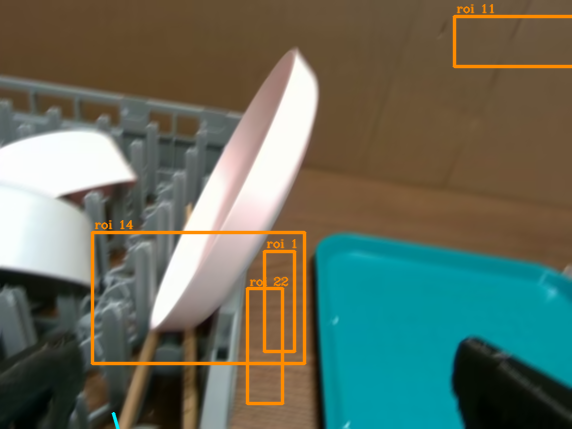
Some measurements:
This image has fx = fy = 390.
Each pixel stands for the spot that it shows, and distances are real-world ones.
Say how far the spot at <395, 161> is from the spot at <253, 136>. 15.0 inches
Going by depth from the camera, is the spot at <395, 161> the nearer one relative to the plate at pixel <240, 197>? No
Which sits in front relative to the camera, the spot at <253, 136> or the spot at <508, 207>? The spot at <253, 136>
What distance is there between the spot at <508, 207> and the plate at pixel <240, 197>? 23.7 inches
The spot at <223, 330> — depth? 7.2 inches
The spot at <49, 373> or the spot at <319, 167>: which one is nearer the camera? The spot at <49, 373>
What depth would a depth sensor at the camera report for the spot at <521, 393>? 2.9 inches
